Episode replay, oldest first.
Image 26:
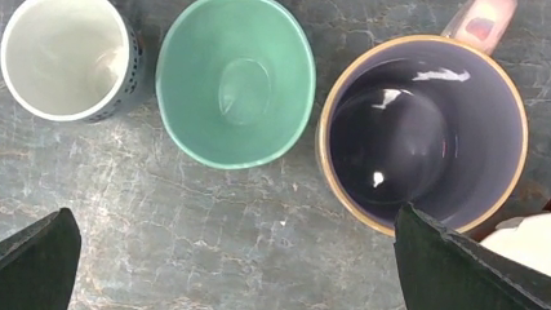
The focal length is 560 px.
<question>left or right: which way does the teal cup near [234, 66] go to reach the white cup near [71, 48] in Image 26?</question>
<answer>left</answer>
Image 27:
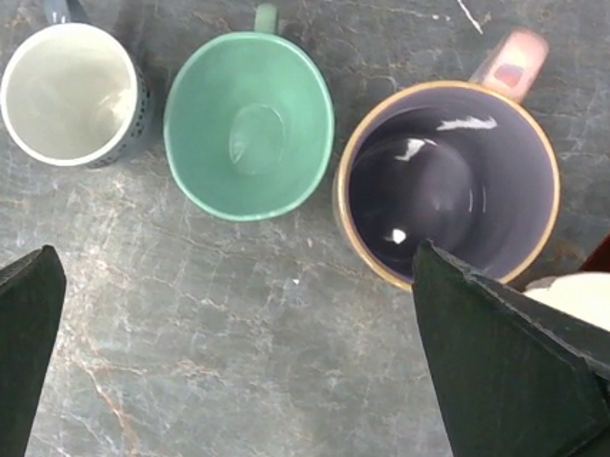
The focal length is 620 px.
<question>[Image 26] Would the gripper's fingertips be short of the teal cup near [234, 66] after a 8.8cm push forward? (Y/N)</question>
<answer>Y</answer>
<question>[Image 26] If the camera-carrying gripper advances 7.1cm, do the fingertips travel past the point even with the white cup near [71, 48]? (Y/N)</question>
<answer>N</answer>
